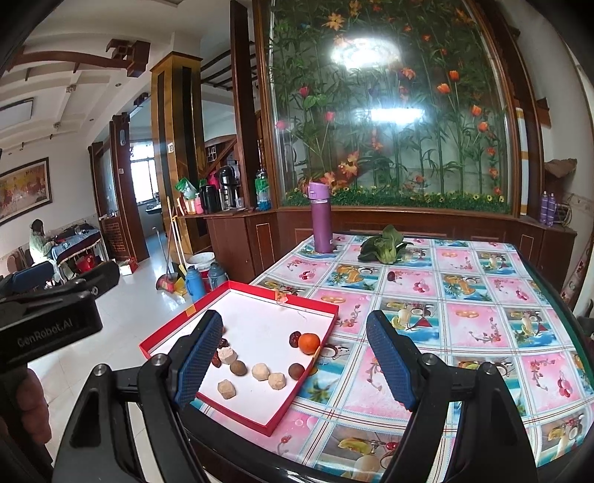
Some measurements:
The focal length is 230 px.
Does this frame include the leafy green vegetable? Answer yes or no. Yes
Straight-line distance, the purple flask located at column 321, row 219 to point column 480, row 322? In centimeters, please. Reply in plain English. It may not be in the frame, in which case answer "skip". Somewhere around 52.6 cm.
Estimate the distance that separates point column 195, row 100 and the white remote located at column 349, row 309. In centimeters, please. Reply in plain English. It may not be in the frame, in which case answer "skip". skip
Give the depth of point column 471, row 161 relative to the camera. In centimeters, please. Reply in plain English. Its depth is about 109.4 cm.
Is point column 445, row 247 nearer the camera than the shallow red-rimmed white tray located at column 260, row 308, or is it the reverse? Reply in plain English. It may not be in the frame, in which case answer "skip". The shallow red-rimmed white tray located at column 260, row 308 is closer to the camera.
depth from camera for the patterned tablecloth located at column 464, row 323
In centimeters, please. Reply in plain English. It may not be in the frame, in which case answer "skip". Looks like 32.2 cm.
